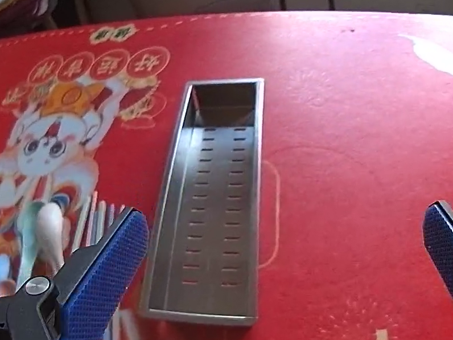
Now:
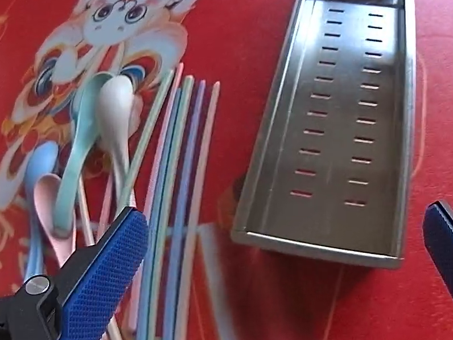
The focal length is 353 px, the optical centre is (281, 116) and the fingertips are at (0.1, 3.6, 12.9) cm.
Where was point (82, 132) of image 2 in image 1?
[27, 247]
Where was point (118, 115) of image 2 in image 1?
[53, 234]
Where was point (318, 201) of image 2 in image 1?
[202, 285]
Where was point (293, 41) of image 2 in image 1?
[173, 169]
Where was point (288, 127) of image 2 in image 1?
[176, 235]
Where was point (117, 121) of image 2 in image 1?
[53, 238]
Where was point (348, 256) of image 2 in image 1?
[227, 320]
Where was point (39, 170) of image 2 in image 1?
out of view
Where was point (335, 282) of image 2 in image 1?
out of view
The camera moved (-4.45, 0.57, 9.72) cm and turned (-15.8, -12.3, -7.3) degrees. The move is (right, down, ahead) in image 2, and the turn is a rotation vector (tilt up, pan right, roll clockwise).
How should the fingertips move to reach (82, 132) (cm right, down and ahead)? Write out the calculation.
Match in image 1: (27, 247)
Lens distortion: too large to triangulate
Estimated depth ≈ 26.8 cm
Right of the camera ≈ -17.2 cm
Down from the camera ≈ 1.4 cm
From the fingertips = (right, down, depth) - fingertips = (-17.2, 1.4, 26.8) - (0.1, 3.6, 12.9) = (-17.3, -2.2, 13.9) cm
Would closing now pinch that exact spot? no
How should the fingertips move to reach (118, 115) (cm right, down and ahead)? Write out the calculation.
Match in image 1: (53, 234)
Lens distortion: too large to triangulate
Estimated depth ≈ 26.3 cm
Right of the camera ≈ -13.2 cm
Down from the camera ≈ 0.0 cm
From the fingertips = (right, down, depth) - fingertips = (-13.2, 0.0, 26.3) - (0.1, 3.6, 12.9) = (-13.3, -3.6, 13.4) cm
Would closing now pinch that exact spot? no
